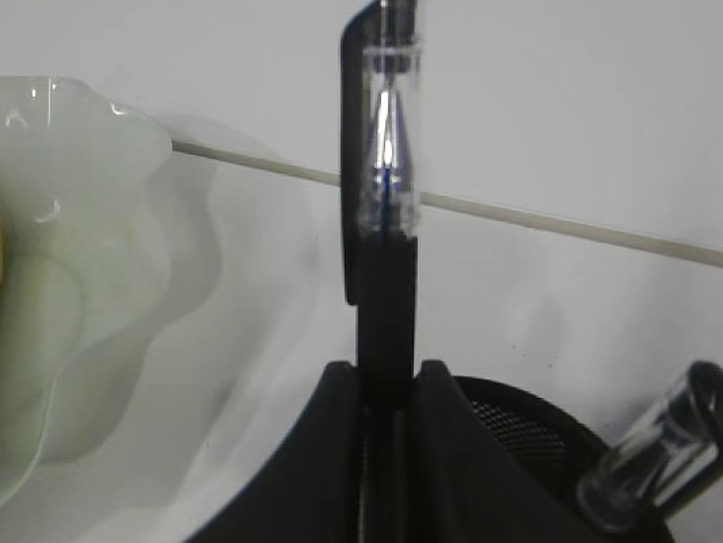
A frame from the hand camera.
* **farthest of the spot at (468, 421) and the spot at (181, 292):** the spot at (181, 292)
* **the spot at (400, 387) depth value:** 4.5 inches
* **the spot at (448, 64) camera distance:** 13.4 inches
* **which farther the spot at (115, 433) or the spot at (651, 490):** the spot at (115, 433)
* **the spot at (400, 387) to the spot at (115, 433) straight line:** 7.4 inches
